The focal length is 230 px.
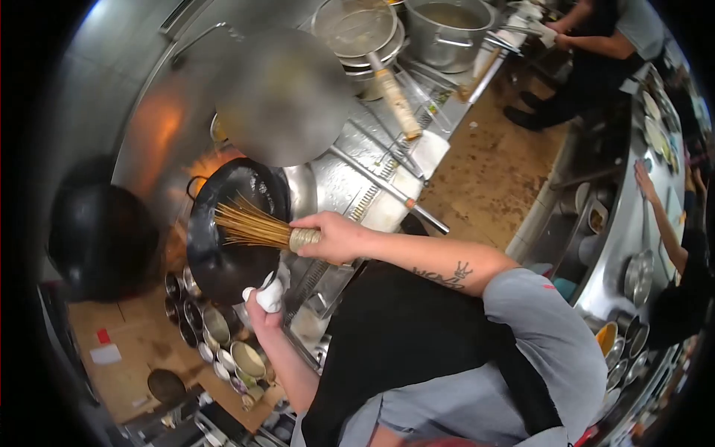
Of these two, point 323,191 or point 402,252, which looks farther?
point 323,191

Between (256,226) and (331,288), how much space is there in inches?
14.21

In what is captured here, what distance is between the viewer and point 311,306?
63.9cm

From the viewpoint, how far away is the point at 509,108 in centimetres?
118.8

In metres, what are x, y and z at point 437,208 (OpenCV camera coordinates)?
(0.376, -0.072, 1.318)

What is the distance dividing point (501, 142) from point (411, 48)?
0.94 m

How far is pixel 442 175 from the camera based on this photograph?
4.410 feet

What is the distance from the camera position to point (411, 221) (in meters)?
1.35

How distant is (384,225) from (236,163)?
0.51m

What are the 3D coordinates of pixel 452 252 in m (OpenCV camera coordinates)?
(0.115, 0.047, 0.322)

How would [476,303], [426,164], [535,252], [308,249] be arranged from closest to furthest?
[476,303], [308,249], [426,164], [535,252]

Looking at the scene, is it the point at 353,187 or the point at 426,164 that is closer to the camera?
the point at 426,164

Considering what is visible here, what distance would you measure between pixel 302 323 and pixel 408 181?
0.56m

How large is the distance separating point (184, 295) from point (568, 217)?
1890 mm

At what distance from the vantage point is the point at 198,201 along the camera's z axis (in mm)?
614

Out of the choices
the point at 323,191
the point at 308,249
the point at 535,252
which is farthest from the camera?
the point at 535,252

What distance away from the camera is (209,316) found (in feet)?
2.31

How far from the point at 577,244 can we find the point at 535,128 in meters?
0.85

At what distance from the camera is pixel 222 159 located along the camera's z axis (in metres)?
0.61

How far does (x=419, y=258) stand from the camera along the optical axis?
337 millimetres

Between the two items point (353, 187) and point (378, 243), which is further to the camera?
point (353, 187)

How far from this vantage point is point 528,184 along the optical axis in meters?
1.23

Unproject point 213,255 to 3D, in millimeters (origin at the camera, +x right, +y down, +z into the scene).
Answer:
(-510, 110, 594)
